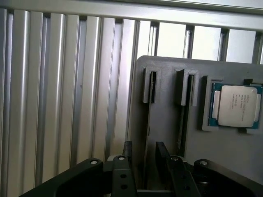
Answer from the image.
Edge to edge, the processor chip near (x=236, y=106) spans 0.04 metres.
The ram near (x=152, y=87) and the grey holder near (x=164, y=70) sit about 0.03 metres from each other.
